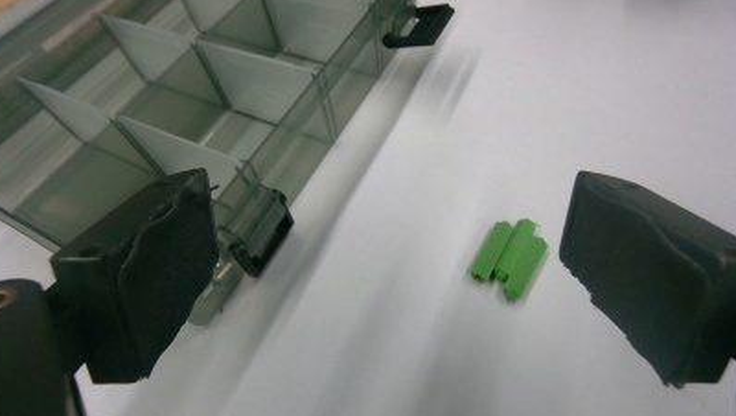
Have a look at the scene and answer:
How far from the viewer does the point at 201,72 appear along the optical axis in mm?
181

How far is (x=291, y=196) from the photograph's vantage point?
0.549ft

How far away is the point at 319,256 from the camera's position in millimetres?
157

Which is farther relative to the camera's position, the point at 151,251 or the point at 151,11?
the point at 151,11

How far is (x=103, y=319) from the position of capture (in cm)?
6.1

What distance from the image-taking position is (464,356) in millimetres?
132

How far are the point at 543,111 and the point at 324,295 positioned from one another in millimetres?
129

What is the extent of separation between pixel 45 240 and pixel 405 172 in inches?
5.14

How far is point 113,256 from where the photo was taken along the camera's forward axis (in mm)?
60

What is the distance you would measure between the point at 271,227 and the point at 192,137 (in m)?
0.083

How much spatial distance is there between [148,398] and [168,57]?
0.153m

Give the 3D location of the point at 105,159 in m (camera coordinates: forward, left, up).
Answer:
(0.154, 0.103, 0.019)

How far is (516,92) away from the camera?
0.193 metres

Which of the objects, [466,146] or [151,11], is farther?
[151,11]

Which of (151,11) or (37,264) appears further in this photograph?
(151,11)

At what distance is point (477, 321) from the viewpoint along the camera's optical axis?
0.450 feet

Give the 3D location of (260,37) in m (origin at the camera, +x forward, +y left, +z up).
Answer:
(0.206, 0.056, 0.089)

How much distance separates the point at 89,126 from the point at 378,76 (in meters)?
0.137

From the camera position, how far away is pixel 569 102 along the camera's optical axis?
18.6 cm

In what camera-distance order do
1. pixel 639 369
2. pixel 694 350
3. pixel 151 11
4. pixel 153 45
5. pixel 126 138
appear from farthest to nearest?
pixel 151 11
pixel 153 45
pixel 126 138
pixel 639 369
pixel 694 350

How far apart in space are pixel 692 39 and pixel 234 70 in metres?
0.224

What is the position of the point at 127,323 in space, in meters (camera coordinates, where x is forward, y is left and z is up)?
(0.062, 0.038, -0.018)

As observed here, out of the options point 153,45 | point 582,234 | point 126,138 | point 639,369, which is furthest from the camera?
point 153,45
